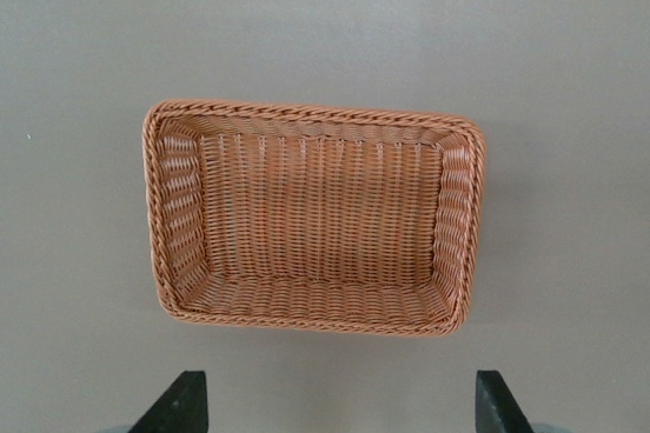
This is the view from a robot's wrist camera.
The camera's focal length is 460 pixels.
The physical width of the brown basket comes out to 238 millimeters.
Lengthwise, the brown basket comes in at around 339 millimeters.
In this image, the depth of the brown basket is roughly 529 millimeters.
